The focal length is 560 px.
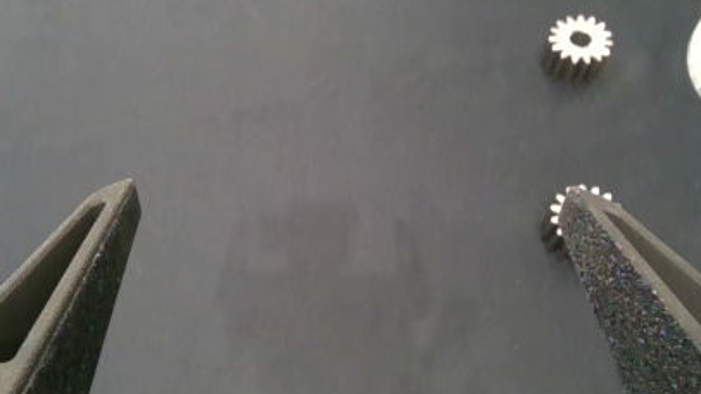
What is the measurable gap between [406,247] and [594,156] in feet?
0.472

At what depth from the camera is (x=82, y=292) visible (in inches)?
3.44

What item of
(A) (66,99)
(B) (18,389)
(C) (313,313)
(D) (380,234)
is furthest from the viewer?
(A) (66,99)

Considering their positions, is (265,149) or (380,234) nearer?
(380,234)

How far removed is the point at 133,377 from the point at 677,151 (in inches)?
15.14

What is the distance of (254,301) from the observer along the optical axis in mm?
353

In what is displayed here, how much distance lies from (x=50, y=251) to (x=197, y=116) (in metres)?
0.335

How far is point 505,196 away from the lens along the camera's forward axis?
0.381 m

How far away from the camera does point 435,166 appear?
392 millimetres

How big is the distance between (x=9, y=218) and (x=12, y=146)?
6.2 cm

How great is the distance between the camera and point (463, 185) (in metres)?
0.385

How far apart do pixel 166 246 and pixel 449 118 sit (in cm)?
21.7

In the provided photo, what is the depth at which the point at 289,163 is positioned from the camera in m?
0.396

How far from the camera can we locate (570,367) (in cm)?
33.3

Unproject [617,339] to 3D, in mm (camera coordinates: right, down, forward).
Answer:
(49, 26, 106)

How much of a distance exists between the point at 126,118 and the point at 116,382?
19.5 centimetres

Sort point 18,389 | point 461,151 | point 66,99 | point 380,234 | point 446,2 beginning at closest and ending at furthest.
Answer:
point 18,389
point 380,234
point 461,151
point 66,99
point 446,2

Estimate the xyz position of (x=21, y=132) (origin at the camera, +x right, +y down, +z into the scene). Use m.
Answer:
(-0.253, -0.050, 0.411)

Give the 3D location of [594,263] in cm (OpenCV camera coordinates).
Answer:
(4.8, 1.3, 11.5)

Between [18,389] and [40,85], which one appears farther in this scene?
[40,85]

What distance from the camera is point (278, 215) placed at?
0.379 meters

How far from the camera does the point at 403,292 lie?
354mm

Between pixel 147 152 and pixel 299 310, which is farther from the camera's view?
pixel 147 152
